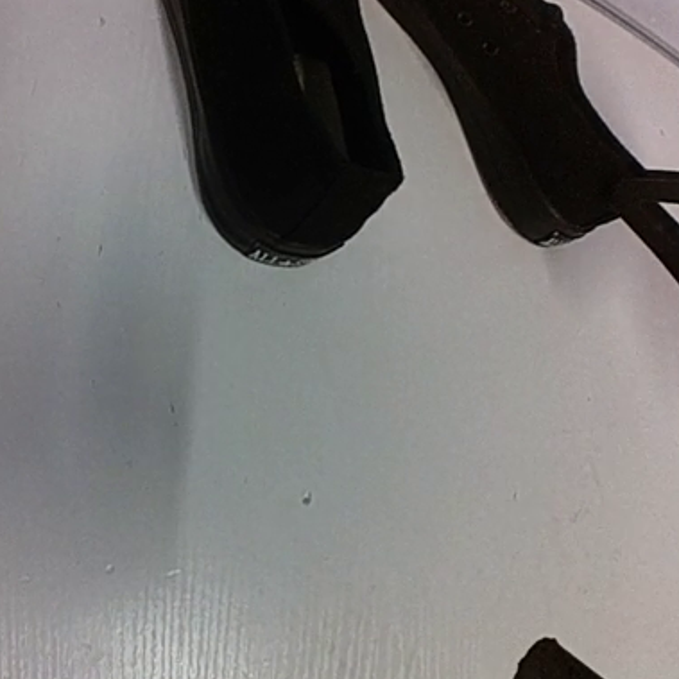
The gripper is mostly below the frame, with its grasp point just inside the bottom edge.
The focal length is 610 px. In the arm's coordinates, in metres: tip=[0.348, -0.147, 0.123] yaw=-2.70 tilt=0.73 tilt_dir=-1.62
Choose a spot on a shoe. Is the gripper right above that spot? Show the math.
Shoe: at (497, 43)
Where the gripper would land: (131, 573)
Offset right in the image ≈ 0.168 m
Offset up in the image ≈ 0.250 m
Image right, in the arm's axes = (cos(yaw), sin(yaw)) = (cos(-2.70), sin(-2.70)) = (-0.904, -0.427)
Image up, in the arm's axes = (-sin(yaw), cos(yaw)) = (0.427, -0.904)
Move = offset right · image right + offset up · image up = 0.168 · (-0.904, -0.427) + 0.250 · (0.427, -0.904) = (-0.045, -0.298) m
Goal = tip + move = (0.348, -0.147) + (-0.045, -0.298) = (0.303, -0.445) m
Distance to move = √((-0.045)² + (-0.298)²) = 0.301 m
Lined up (within 0.02 m)? 0.301 ≥ 0.02, so no
